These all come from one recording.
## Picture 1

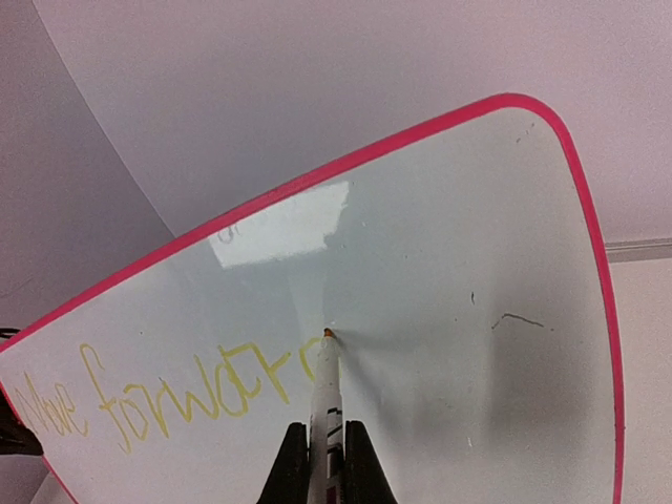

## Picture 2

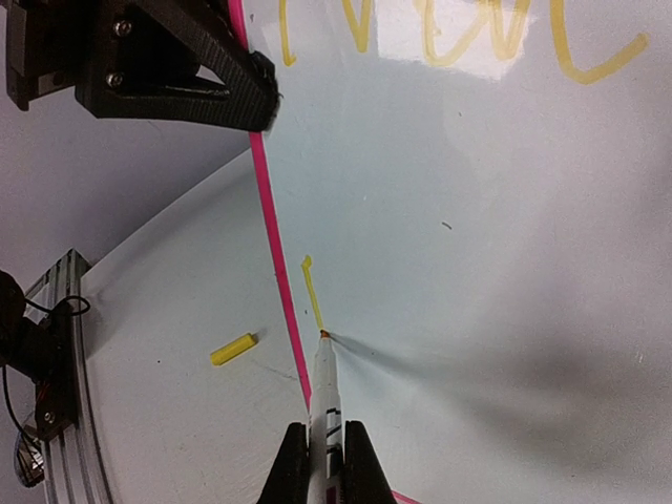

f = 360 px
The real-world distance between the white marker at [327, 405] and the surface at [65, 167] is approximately 19.9 in.
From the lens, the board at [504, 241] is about 3.4 in away.
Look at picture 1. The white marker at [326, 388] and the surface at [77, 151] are 30.3 in apart.
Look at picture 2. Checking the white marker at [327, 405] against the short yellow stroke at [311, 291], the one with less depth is the white marker.
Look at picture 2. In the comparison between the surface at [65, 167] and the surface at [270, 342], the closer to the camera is the surface at [270, 342].
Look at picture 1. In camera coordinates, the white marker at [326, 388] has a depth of 4.3 in.
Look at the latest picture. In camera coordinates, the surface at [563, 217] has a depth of 2.9 in.
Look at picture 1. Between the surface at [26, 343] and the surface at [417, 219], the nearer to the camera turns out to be the surface at [417, 219].
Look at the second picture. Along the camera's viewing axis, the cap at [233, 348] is 11.7 in out.
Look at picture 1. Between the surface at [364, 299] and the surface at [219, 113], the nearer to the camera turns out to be the surface at [364, 299].
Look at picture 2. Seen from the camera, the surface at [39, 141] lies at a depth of 14.3 in.
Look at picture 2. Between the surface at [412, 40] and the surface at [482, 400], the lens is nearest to the surface at [412, 40].
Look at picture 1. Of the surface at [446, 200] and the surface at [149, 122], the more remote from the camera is the surface at [149, 122].
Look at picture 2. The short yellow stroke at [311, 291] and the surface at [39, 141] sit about 18.6 in from each other.
